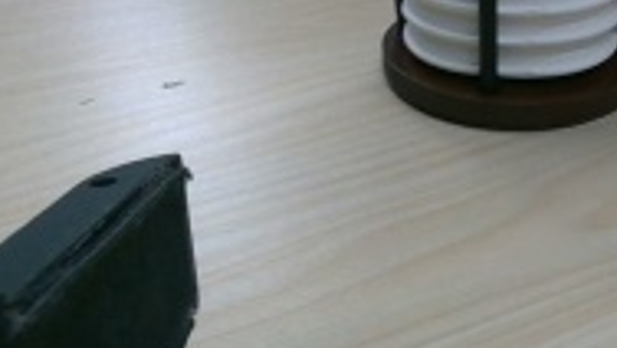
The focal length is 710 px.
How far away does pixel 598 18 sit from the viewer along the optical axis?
9.10 inches

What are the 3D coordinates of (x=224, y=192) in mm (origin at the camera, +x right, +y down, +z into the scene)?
(-24, 5, 227)

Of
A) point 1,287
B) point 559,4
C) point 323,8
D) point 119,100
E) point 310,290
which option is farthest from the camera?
point 323,8

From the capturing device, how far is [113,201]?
3.39 inches

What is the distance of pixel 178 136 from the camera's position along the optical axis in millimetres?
257

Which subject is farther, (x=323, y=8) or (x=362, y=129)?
(x=323, y=8)

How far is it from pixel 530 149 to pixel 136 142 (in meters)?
0.13

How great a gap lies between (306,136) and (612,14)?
0.380ft

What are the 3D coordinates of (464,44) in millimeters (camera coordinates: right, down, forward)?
(54, -45, 240)

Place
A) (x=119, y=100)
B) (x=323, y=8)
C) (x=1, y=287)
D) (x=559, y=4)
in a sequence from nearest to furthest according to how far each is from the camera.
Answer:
(x=1, y=287), (x=559, y=4), (x=119, y=100), (x=323, y=8)

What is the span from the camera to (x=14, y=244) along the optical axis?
0.258 ft

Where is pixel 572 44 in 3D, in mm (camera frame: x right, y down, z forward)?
(90, -44, 230)

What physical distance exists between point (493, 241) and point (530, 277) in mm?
17

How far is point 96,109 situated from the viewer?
278mm

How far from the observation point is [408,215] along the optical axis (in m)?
0.21

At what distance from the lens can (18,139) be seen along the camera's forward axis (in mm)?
263

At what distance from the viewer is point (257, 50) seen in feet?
1.03

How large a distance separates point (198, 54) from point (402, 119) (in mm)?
103

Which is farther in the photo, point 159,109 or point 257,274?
point 159,109

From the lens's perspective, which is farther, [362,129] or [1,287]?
[362,129]

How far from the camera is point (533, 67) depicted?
23.3cm

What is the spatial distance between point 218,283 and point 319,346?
1.39 inches

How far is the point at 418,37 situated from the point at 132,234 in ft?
0.64
